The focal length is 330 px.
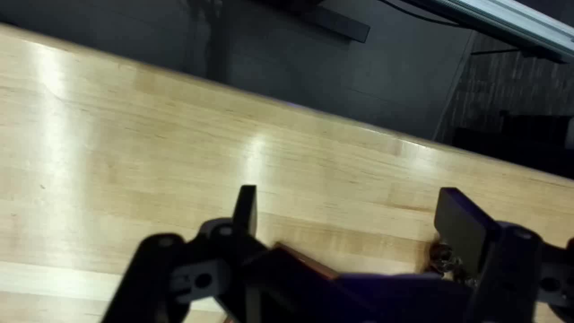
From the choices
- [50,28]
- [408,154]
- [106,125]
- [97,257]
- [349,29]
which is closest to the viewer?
[106,125]

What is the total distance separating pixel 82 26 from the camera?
1038 millimetres

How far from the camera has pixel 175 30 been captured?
3.659 feet

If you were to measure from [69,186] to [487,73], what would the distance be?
1622 mm

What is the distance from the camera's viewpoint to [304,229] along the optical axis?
0.31 metres

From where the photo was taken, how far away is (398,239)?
0.34 m

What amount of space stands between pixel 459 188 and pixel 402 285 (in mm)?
286

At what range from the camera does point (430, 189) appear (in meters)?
0.33

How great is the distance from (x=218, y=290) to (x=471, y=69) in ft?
5.23

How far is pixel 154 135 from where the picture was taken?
26.8 cm

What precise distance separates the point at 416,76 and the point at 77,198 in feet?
4.44

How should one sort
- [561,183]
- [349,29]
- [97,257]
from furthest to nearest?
[349,29] → [561,183] → [97,257]

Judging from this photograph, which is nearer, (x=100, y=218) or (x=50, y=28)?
(x=100, y=218)

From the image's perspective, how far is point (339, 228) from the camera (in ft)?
1.05

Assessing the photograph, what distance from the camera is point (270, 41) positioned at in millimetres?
1200

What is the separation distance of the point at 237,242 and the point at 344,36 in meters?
1.28

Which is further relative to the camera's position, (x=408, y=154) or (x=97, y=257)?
(x=408, y=154)

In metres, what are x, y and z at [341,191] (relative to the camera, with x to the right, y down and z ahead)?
(0.051, 0.027, 0.312)

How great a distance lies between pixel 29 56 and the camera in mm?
238

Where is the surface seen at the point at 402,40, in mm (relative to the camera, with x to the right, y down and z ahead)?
(458, -487, 1310)

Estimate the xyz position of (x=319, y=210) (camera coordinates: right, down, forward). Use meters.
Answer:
(0.030, 0.045, 0.312)

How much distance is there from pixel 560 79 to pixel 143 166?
1887 millimetres

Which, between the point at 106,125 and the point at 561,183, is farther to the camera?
the point at 561,183
